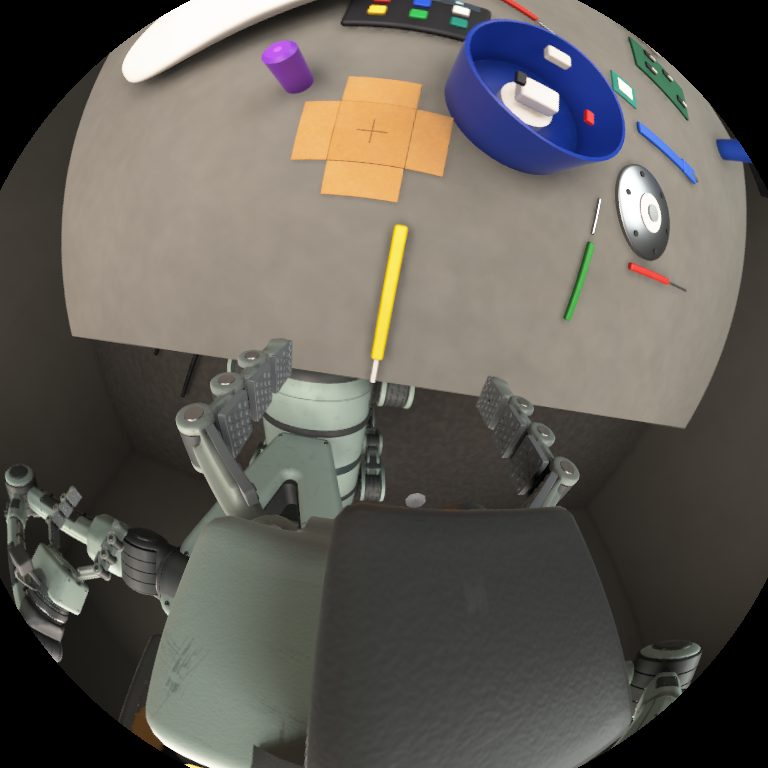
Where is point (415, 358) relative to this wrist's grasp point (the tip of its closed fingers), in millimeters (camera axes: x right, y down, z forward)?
(43, -32, 233)

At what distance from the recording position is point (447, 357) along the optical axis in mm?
381

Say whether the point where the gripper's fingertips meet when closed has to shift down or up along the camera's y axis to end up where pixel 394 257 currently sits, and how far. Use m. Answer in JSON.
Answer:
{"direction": "up", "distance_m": 0.152}

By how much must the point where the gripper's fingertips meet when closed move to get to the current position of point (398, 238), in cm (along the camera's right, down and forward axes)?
(1.4, -17.3, 13.5)

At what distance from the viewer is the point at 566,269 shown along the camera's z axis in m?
0.303

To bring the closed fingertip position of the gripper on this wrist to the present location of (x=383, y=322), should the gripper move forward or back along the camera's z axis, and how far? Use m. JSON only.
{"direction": "forward", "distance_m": 0.191}

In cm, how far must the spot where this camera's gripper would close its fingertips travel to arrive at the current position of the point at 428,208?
25.7

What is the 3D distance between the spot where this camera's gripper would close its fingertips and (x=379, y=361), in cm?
23.7

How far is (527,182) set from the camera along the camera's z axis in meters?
0.243

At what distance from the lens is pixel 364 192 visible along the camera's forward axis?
0.862ft

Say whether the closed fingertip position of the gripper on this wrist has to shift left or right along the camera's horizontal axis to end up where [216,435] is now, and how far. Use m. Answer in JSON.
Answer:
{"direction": "left", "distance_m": 0.056}

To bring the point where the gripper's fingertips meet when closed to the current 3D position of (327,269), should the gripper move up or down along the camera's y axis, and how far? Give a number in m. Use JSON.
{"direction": "up", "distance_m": 0.146}

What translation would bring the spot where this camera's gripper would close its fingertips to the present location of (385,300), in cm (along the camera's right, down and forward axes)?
(-0.2, -10.3, 17.6)

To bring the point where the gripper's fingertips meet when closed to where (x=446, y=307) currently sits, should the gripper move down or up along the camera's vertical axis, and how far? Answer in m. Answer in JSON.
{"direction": "up", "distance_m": 0.101}

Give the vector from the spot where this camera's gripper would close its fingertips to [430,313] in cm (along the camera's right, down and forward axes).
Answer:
(6.1, -9.2, 19.8)

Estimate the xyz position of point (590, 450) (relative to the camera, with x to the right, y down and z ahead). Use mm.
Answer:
(1666, 536, 1578)

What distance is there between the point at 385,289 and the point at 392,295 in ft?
0.040

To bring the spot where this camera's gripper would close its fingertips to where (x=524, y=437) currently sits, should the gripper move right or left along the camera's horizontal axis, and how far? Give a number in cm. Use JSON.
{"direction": "right", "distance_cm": 6.3}

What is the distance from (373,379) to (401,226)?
8.69 inches
